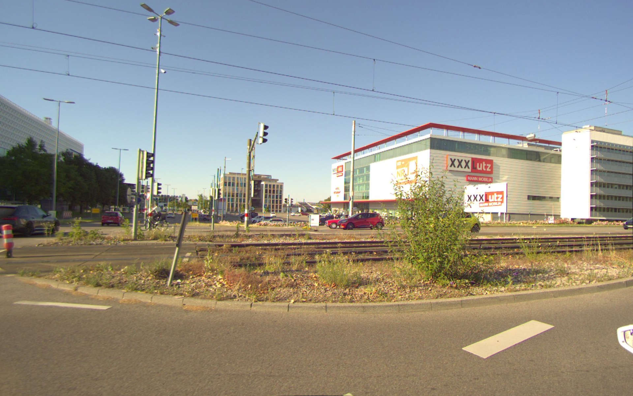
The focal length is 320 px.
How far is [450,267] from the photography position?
18.8 ft

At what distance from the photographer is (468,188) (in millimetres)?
53987

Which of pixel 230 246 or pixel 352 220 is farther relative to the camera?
pixel 352 220

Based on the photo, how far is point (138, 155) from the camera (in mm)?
13132

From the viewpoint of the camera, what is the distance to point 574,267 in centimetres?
723

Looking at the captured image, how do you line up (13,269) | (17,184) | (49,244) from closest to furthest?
(13,269) < (49,244) < (17,184)

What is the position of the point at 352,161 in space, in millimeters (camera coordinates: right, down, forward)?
(3935, -4427, 38288)

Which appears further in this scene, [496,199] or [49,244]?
[496,199]

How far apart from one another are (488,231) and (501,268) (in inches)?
583

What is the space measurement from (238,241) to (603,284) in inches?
448

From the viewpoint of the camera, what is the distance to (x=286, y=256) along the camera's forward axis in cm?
985

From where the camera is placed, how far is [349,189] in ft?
125

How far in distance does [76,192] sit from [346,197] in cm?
7194

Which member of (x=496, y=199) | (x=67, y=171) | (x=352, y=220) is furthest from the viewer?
(x=67, y=171)

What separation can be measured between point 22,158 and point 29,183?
4693 millimetres

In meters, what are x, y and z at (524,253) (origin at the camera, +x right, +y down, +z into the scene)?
(6.54, 1.61, 10.32)

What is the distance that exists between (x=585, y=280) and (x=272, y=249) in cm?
830

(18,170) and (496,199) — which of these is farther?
(18,170)

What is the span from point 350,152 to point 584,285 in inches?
1312

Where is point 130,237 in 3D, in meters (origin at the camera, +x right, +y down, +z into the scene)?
(-7.47, 1.40, 12.89)

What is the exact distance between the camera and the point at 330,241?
14.3 m

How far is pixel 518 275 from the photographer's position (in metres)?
6.40

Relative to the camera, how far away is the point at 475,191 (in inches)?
2071
